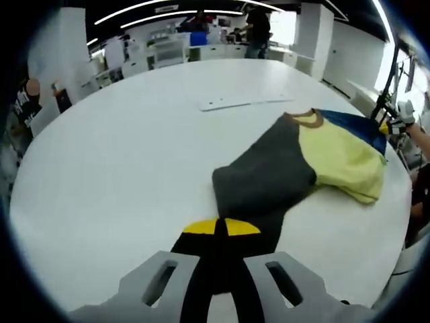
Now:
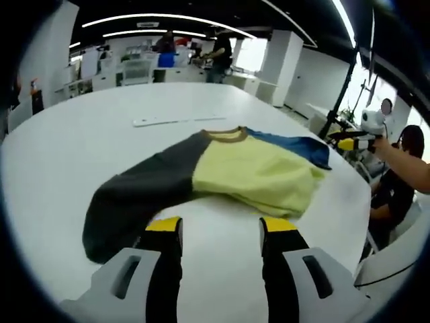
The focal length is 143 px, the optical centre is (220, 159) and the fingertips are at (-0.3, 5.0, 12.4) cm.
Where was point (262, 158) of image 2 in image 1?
[343, 145]
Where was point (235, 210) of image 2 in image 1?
[341, 201]
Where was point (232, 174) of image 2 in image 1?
[330, 164]
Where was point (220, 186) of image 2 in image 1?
[333, 179]
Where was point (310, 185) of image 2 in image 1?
[382, 173]
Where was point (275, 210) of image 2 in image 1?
[365, 198]
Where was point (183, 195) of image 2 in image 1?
[307, 189]
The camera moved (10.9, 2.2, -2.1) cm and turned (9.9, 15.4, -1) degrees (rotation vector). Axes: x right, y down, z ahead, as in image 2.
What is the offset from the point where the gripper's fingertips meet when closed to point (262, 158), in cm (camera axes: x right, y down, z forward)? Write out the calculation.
Same point in image 1: (343, 145)
Lens distortion: too large to triangulate
Estimated depth ≈ 32.1 cm
Right of the camera ≈ 9.6 cm
Down from the camera ≈ -0.2 cm
Offset = (right, down, depth) - fingertips = (9.6, -0.2, 32.1) - (-0.3, 5.0, 12.4) = (9.9, -5.2, 19.7) cm
Would closing now pinch that exact spot? no
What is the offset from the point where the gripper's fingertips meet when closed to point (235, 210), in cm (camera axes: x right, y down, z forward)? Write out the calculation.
Same point in image 1: (341, 201)
Lens distortion: too large to triangulate
Estimated depth ≈ 20.4 cm
Right of the camera ≈ 2.2 cm
Down from the camera ≈ 7.7 cm
Offset = (right, down, depth) - fingertips = (2.2, 7.7, 20.4) - (-0.3, 5.0, 12.4) = (2.5, 2.7, 8.0) cm
Would closing now pinch that exact spot? no
